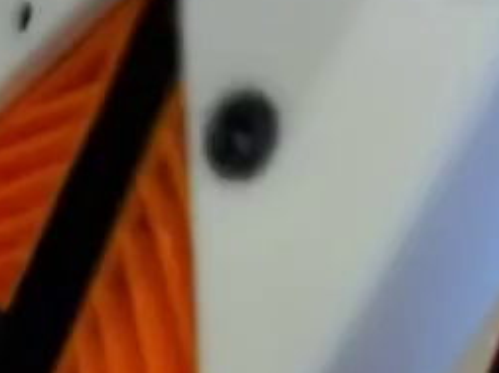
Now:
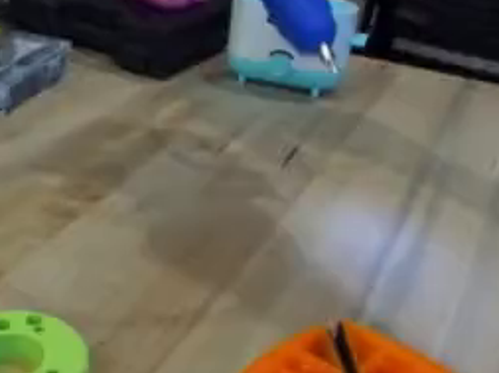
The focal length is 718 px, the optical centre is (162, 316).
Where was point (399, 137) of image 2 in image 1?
hidden
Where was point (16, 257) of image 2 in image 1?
hidden
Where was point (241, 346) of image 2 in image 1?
hidden
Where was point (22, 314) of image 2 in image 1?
hidden
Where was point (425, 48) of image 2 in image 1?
hidden
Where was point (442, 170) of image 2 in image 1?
hidden
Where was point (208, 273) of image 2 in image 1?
hidden
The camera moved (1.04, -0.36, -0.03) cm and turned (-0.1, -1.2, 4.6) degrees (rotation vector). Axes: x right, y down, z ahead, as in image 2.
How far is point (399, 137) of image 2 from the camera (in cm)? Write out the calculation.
In image 1: hidden, so can't triangulate
Depth by eye ~ 72.3 cm
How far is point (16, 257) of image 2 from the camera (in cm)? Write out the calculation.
In image 1: hidden, so can't triangulate
Depth by eye ~ 51.1 cm
